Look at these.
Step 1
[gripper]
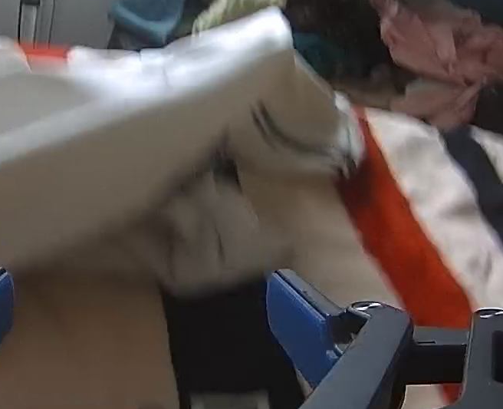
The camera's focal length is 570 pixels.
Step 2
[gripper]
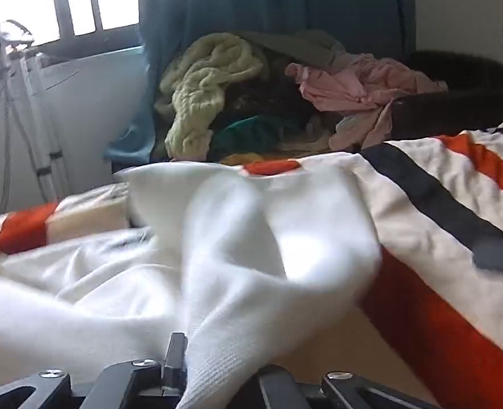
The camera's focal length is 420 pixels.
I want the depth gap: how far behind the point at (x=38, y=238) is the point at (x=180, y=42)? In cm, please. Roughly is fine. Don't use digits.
one hundred eleven centimetres
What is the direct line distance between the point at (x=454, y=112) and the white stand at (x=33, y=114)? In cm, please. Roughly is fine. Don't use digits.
one hundred fifty-seven centimetres
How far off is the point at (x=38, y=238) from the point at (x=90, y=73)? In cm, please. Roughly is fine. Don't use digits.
one hundred thirty centimetres
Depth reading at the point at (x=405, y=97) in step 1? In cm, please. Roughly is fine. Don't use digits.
one hundred fifty-one centimetres
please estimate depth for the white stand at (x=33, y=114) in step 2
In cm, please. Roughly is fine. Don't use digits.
one hundred forty-nine centimetres
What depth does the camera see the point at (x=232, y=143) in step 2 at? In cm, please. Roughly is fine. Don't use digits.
one hundred forty-two centimetres
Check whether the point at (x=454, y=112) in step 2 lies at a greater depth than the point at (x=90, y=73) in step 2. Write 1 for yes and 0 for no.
0
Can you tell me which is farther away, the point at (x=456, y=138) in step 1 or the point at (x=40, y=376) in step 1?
the point at (x=456, y=138) in step 1
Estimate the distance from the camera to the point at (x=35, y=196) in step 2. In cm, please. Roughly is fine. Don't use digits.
one hundred fifty-seven centimetres
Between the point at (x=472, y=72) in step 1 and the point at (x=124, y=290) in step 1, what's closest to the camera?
the point at (x=124, y=290) in step 1
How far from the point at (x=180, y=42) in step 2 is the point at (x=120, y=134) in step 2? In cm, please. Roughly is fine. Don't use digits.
forty-six centimetres
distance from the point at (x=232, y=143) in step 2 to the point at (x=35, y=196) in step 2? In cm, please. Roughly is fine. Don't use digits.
eighty-four centimetres
